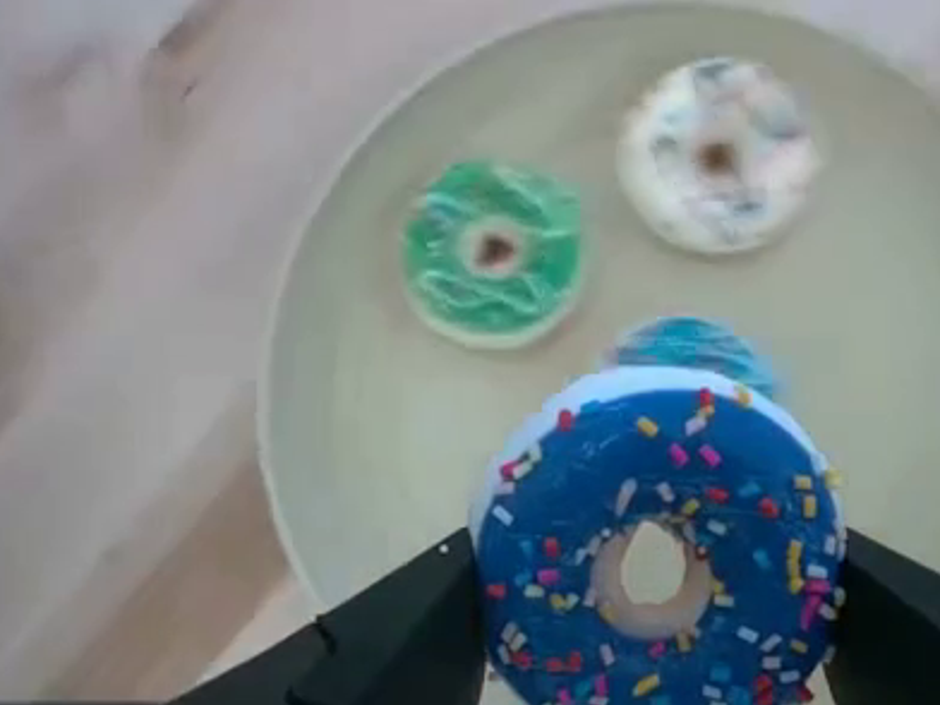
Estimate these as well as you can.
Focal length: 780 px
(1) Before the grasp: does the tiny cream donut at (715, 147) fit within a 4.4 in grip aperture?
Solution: Yes
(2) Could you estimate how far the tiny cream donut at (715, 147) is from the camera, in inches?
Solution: Depth: 7.6 in.
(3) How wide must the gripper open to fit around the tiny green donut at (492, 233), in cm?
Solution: Around 4.4 cm across.
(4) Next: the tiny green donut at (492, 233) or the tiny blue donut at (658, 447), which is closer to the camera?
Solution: The tiny blue donut, I think.
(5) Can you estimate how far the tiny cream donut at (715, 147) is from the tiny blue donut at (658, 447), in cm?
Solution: I get 12.9 cm.
